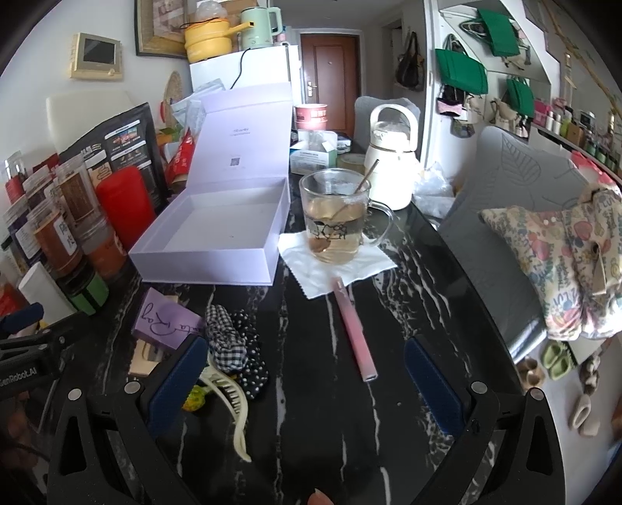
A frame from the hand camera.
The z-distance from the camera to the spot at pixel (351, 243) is 0.30 m.
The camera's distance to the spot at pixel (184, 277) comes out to 0.31 m.
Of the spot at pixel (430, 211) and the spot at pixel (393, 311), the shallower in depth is the spot at pixel (393, 311).
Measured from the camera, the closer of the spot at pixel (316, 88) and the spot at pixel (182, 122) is the spot at pixel (182, 122).
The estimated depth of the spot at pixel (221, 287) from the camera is 0.31 m.
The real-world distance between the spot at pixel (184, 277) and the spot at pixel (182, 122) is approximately 0.60 m.
